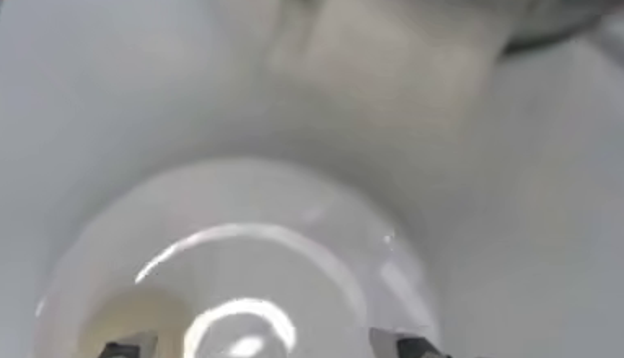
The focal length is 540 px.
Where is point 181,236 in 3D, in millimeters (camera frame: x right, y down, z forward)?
(-97, 43, 392)

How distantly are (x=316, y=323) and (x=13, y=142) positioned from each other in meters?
0.265

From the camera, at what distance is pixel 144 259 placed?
38.4cm

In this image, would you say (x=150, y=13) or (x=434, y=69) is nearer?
(x=434, y=69)

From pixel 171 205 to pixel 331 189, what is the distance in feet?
0.388

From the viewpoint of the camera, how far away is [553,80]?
1.547ft

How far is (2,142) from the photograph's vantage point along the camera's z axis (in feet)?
1.211

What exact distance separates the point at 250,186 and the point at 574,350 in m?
0.307

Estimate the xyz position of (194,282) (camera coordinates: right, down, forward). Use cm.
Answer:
(-8.8, 7.8, 39.5)

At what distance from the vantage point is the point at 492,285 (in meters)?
0.455

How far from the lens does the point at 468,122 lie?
1.488 ft

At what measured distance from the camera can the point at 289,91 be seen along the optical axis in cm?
42.0

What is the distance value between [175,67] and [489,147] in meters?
0.257

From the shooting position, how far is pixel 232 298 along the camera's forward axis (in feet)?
1.319

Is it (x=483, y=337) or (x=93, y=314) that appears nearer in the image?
(x=93, y=314)

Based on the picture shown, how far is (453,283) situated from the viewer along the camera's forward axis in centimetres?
44.7

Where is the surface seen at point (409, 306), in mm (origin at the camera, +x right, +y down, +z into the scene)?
(74, 99, 422)

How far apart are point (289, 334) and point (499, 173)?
8.39 inches

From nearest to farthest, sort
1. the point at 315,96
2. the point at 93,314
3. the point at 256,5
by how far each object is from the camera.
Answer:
the point at 256,5 < the point at 93,314 < the point at 315,96

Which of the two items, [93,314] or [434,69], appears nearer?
[434,69]

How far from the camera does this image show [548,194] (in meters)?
0.468

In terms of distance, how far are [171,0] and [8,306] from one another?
0.843 ft

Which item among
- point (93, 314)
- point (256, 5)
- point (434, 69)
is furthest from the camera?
point (93, 314)
